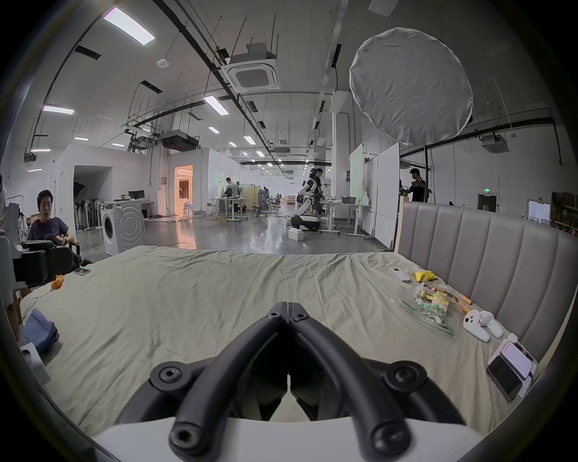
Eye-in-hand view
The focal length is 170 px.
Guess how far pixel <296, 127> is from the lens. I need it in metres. 7.075 m
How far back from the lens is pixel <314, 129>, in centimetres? 665.6 cm
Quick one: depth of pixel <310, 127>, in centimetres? 701.1 cm
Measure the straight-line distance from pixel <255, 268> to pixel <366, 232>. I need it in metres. 3.642 m
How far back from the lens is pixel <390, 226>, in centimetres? 253.3 cm
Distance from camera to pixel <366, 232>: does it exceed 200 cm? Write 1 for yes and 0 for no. 1
